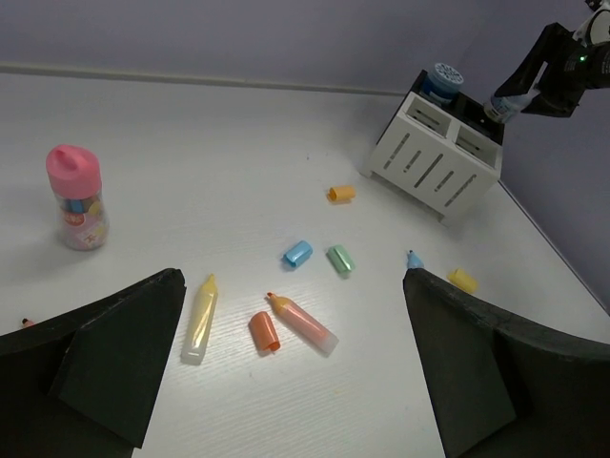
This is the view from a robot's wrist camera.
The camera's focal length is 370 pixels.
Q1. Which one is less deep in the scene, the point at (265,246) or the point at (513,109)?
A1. the point at (265,246)

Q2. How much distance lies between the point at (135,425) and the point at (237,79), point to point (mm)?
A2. 721 mm

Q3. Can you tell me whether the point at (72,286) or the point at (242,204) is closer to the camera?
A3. the point at (72,286)

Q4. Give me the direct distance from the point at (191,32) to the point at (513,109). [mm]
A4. 555 mm

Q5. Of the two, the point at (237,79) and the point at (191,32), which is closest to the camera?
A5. the point at (191,32)

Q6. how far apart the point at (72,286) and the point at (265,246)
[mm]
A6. 222 mm

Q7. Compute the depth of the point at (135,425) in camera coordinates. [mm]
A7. 111 mm

